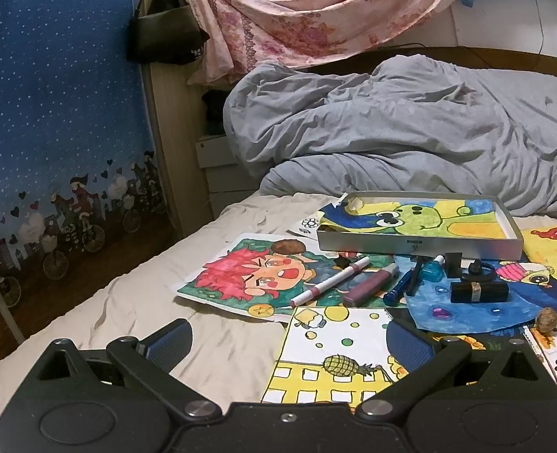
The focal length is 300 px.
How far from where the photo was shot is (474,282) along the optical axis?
307 mm

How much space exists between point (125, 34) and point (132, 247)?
2.810 feet

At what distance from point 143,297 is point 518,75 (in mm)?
1291

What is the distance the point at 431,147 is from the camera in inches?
25.13

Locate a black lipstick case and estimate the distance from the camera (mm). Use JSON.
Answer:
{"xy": [479, 291], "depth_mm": 296}

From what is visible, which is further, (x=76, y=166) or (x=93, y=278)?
(x=93, y=278)

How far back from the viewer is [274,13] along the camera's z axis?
3.631 feet

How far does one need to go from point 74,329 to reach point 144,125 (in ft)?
3.128

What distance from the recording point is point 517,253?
0.349 meters

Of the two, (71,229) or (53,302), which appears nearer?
(53,302)

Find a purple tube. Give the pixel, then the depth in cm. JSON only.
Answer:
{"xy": [370, 284], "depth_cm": 36.9}

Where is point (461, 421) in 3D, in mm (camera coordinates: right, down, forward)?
(38, 40, 44)

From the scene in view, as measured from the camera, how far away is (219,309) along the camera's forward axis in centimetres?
38.4

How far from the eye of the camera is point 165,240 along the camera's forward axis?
1224 millimetres

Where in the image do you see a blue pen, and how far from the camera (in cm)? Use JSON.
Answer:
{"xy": [401, 287], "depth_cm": 35.8}

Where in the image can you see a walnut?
(548, 320)

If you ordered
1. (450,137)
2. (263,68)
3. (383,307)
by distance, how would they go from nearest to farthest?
1. (383,307)
2. (450,137)
3. (263,68)

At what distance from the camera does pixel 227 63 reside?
3.852ft

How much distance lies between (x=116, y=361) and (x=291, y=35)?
1.449 m

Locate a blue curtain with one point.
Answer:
(44,112)

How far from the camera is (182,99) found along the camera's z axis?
1256 mm

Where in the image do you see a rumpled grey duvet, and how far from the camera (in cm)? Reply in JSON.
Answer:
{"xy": [427, 132], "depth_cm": 63.9}

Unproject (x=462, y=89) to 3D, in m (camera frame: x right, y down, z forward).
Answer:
(0.514, -0.403, 0.678)
